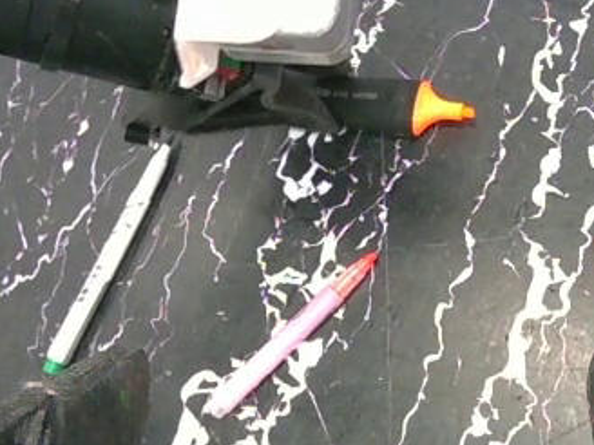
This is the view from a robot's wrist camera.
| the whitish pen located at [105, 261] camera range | 0.41 m. |
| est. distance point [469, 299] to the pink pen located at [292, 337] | 0.08 m. |
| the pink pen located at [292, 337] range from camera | 0.36 m. |
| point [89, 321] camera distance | 0.41 m. |
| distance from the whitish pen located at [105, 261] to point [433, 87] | 0.19 m. |
